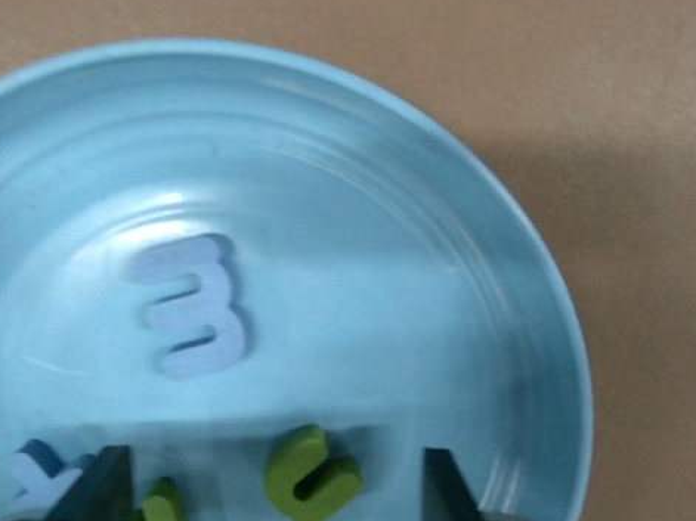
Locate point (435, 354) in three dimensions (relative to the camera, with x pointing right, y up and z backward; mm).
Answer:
(24, -27, -162)

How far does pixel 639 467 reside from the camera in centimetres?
18.0

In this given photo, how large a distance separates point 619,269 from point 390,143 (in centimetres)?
8.0

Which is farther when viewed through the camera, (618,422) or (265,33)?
(618,422)

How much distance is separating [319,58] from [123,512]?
130 millimetres

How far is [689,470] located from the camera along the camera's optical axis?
0.18 meters

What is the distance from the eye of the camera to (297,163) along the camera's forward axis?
14.8 cm

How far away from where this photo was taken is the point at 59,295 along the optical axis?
6.06 inches

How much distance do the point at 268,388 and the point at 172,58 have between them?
0.09 metres

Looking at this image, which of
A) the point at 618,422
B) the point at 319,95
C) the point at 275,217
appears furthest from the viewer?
the point at 618,422

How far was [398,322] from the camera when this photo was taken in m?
0.16

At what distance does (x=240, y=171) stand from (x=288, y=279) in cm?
3.2

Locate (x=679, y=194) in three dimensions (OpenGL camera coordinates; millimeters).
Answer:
(93, 19, -167)

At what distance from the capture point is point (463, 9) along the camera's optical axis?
15.5 centimetres

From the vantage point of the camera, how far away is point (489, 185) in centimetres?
13.4

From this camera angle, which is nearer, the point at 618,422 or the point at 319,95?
the point at 319,95

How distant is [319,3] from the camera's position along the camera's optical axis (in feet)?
0.50

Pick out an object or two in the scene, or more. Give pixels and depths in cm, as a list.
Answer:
- blue plate [426, 205]: 14.7 cm
- blue letter [42, 468]: 15.5 cm
- green lower-case letter [311, 475]: 16.6 cm
